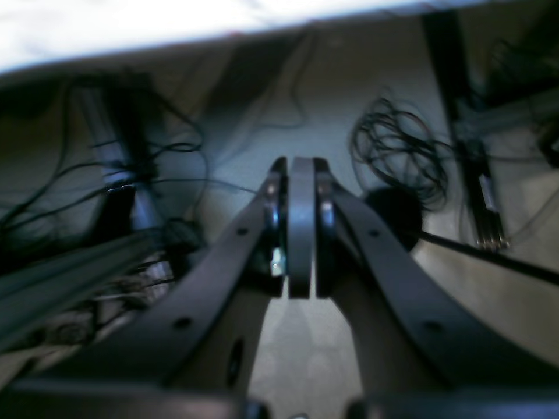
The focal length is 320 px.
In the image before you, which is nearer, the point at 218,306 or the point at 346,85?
the point at 218,306

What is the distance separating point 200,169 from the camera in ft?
1.81

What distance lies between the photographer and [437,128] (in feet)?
1.86

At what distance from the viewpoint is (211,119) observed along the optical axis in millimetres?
543

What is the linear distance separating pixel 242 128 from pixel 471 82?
41.2 centimetres

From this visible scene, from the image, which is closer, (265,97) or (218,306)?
(218,306)

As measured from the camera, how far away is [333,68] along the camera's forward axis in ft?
1.80

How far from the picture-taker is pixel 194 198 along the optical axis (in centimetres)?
55.0

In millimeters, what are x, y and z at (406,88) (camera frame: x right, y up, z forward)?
(231, 220, 561)

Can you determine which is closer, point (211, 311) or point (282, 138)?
point (211, 311)

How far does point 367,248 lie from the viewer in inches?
2.95

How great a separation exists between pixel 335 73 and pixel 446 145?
0.791 feet

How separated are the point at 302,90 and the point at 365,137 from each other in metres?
0.14

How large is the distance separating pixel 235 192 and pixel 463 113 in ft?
1.41

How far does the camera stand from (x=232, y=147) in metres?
0.55

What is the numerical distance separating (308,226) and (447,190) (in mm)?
562

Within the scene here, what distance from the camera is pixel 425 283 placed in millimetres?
65

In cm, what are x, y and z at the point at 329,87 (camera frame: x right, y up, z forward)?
(8.9, 21.4, 55.1)

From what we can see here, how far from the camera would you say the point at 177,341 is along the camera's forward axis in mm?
54

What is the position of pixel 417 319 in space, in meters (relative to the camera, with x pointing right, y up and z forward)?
(0.025, -0.020, 0.056)

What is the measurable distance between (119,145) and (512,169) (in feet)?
2.23
